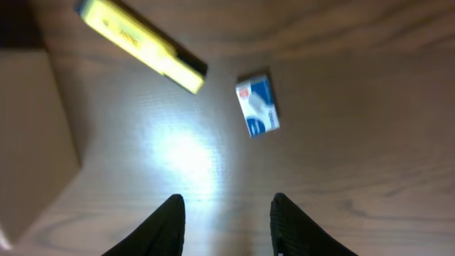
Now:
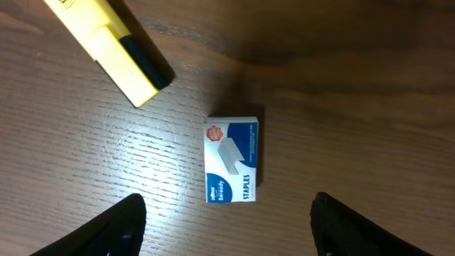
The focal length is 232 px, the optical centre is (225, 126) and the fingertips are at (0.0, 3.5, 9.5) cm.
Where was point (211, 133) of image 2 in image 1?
[242, 94]
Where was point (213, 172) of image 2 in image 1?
[249, 117]
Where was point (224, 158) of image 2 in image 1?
[253, 106]
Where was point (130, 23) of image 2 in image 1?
[174, 44]
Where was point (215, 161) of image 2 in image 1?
[248, 110]
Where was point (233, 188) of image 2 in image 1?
[264, 123]
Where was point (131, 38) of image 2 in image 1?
[178, 53]
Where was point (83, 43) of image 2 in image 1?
[151, 65]
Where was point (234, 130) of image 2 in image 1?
[254, 88]
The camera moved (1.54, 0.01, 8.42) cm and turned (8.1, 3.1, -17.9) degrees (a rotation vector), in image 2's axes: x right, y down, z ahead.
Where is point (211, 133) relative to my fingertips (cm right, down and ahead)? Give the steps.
In image 1: (242, 94)
Lens distortion: small
With the camera's turn undone = (242, 94) rotated by (-8.1, -3.1, 17.9) degrees = (233, 131)
Parallax in x = 233 - 211 = 22 px
Pixels from centre = 233 - 225 = 8 px
Depth = (focal length × move right - pixels from centre × move ahead) / parallax = (232 × 1.54 - 8 × 8.42) / 22 = (357.28 - 67.36) / 22 = 289.92 / 22 = 13.2 cm
Right of the camera = (x - centre x) × depth / focal length = (211 - 225) × 13.2 / 232 = -0.8 cm
Down from the camera = (y - centre y) × depth / focal length = (133 - 126) × 13.2 / 232 = 0.4 cm
Offset = (right, down, depth) - fingertips = (-0.8, 0.4, 13.2) - (0.0, 3.5, 9.5) = (-0.8, -3.1, 3.7) cm
Between the fingers? no
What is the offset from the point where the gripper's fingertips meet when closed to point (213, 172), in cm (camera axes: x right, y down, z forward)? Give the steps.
In image 1: (249, 117)
Lens distortion: small
With the camera's turn undone = (249, 117) rotated by (-8.1, -3.1, 17.9) degrees = (233, 155)
Parallax in x = 233 - 213 = 20 px
Pixels from centre = 233 - 225 = 8 px
Depth = (focal length × move right - pixels from centre × move ahead) / parallax = (232 × 1.54 - 8 × 8.42) / 20 = (357.28 - 67.36) / 20 = 289.92 / 20 = 14.5 cm
Right of the camera = (x - centre x) × depth / focal length = (213 - 225) × 14.5 / 232 = -0.8 cm
Down from the camera = (y - centre y) × depth / focal length = (172 - 126) × 14.5 / 232 = 2.9 cm
Offset = (right, down, depth) - fingertips = (-0.8, 2.9, 14.5) - (0.0, 3.5, 9.5) = (-0.8, -0.6, 5.0) cm
Between the fingers? no
